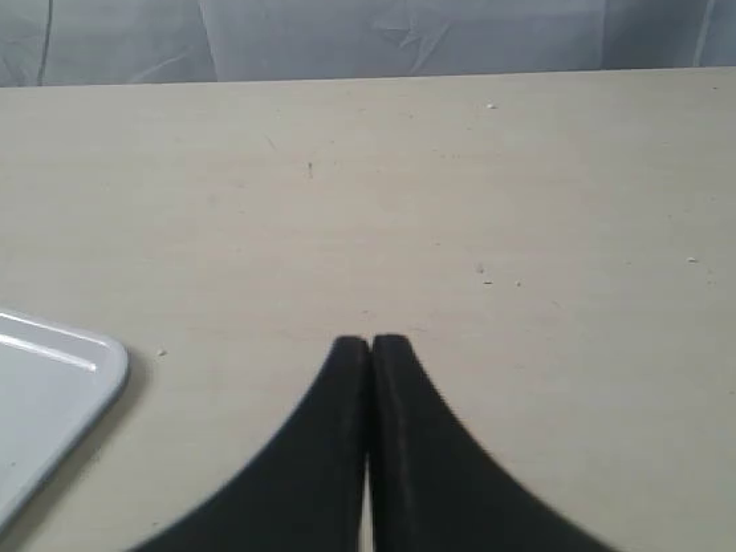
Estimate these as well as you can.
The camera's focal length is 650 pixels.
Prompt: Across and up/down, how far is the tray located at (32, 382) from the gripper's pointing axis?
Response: 17.9 centimetres left; 13.7 centimetres down

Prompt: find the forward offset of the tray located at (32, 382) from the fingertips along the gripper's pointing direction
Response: 19.6 centimetres

